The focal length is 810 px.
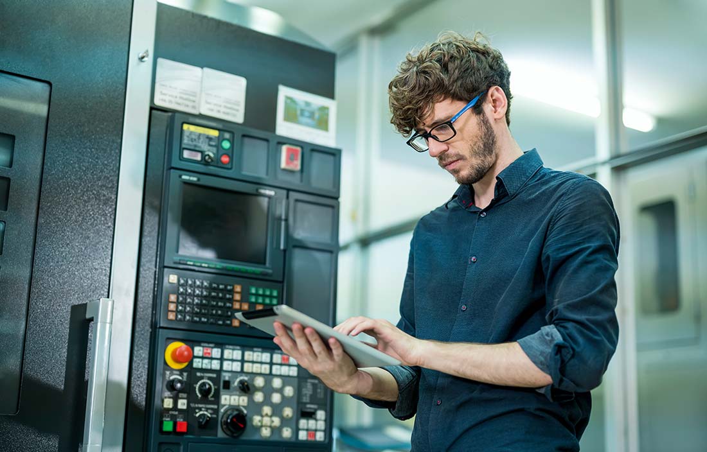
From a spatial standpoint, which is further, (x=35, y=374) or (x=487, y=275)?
(x=35, y=374)

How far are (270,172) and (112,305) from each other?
64cm

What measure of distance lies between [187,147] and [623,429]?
8.26 feet

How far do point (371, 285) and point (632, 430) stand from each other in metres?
2.27

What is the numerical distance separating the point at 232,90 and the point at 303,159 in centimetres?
28

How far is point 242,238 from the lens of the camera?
2.17 m

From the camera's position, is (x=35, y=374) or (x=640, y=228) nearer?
(x=35, y=374)

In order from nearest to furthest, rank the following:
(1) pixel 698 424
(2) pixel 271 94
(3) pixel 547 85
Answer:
(2) pixel 271 94
(1) pixel 698 424
(3) pixel 547 85

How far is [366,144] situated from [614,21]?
2.22 m

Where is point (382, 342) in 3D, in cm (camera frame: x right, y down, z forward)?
(5, 21, 146)

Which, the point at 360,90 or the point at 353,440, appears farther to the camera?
the point at 360,90

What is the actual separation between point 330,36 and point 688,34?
2971 millimetres

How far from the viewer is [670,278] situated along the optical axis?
11.9 ft

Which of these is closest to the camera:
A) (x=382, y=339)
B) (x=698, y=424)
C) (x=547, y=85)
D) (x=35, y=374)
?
(x=382, y=339)

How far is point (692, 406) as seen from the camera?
345 centimetres

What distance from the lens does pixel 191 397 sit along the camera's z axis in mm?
1988

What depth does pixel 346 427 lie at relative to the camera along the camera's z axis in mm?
5207

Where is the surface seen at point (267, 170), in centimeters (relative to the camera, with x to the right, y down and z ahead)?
(-24, -15, 224)

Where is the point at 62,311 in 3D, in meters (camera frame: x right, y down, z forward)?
(-0.67, 0.20, 1.87)

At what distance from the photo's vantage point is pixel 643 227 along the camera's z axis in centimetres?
374

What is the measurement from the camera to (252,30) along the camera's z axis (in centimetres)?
239

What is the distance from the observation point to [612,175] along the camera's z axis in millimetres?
3832

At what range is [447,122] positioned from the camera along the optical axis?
5.33 feet
